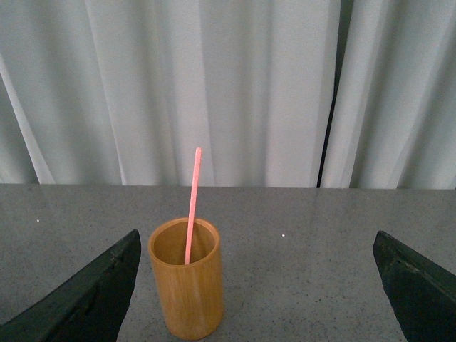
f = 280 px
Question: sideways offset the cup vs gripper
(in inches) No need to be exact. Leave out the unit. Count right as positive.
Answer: -2

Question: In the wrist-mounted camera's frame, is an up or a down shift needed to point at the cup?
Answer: down

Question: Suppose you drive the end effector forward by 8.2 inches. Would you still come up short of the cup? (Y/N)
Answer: N

